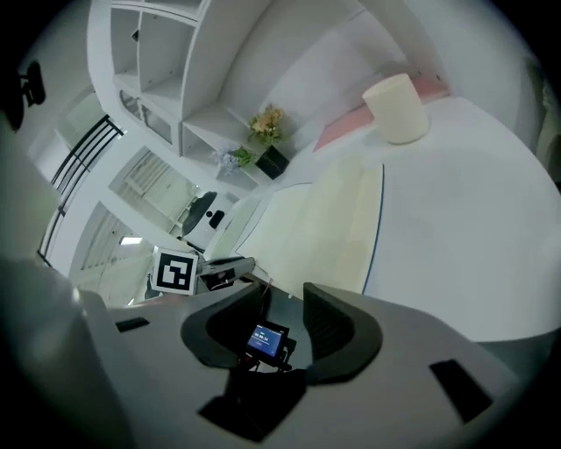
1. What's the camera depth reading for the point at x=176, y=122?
0.414 m or so.
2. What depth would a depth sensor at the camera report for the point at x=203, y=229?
Approximately 1.020 m.
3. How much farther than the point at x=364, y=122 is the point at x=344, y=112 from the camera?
0.125 m behind.
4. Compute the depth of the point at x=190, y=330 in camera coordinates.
Around 0.042 m.
